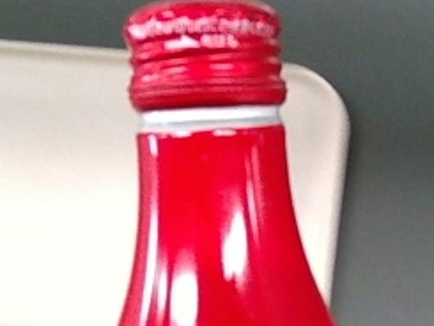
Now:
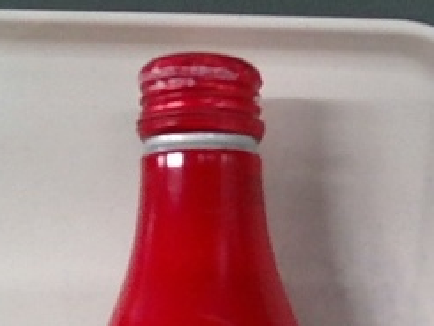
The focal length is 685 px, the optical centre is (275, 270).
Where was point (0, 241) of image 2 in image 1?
[109, 169]
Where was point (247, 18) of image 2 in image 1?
hidden
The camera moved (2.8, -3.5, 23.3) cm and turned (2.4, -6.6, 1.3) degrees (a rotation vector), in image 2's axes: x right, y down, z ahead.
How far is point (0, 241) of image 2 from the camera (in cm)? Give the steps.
Same point in image 1: (109, 169)
Lens distortion: small
Corrected for the turn = (109, 169) rotated by (-2.4, 6.6, -1.3) degrees = (189, 203)
Disparity in x = 189 - 0 = 189 px
Pixels from centre = 189 - 275 = -86 px
Depth = (focal length × move right - pixels from centre × move ahead) / disparity = (685 × 2.8 - (-86) × 23.3) / 189 = (1918 - (-2003.8)) / 189 = 3921.8 / 189 = 20.8 cm
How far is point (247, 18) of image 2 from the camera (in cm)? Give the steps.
Same point in image 1: hidden, so can't triangulate
Estimated depth ≈ 18.5 cm
